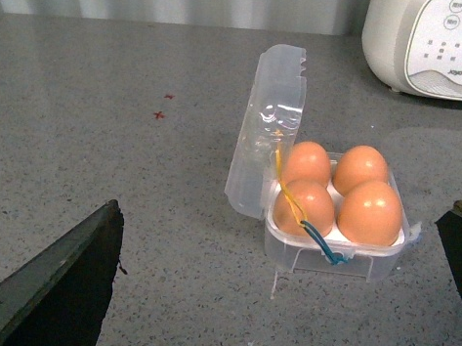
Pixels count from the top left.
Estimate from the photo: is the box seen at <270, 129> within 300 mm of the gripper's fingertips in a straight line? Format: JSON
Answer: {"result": true}
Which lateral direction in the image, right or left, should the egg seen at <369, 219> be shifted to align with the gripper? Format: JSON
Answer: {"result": "left"}
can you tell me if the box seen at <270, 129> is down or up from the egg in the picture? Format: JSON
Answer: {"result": "up"}
